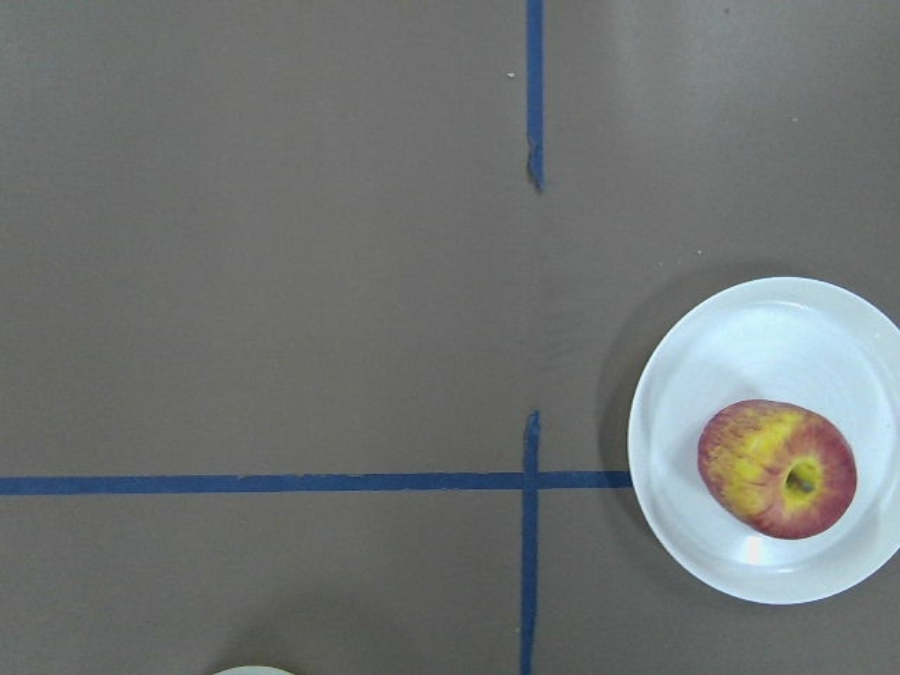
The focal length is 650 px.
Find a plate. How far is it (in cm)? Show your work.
Position in the image: (805, 343)
Opposite edges: (764, 279), (764, 602)
Apparent span = 602 - 279 = 323 px
Physical span ~ 17.7 cm
Distance = focal length * physical span / apparent span = 650 * 17.7 / 323 = 35.6 cm
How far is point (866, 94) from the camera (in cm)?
37.7
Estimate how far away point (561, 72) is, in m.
0.368
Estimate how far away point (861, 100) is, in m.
0.377
